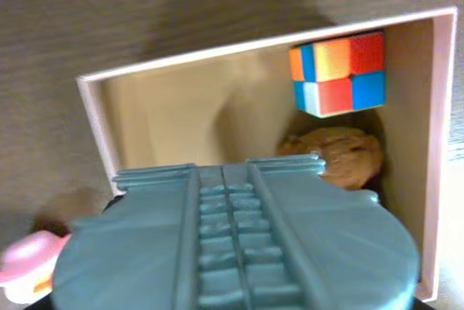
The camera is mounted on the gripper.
(1) Turning the picture 90 degrees clockwise into portrait, which half would hold the brown plush animal, the bottom or top?
Solution: bottom
(2) To drag a selection box from the center of the multicolour cube seen at (338, 65) to the center of the brown plush animal in top-origin pixel coordinates, would the y displacement be negative or positive?
Solution: positive
(3) If this image loads line by line from the top down, which of the multicolour cube seen at (338, 65) or the brown plush animal appears on screen first?
Solution: the multicolour cube
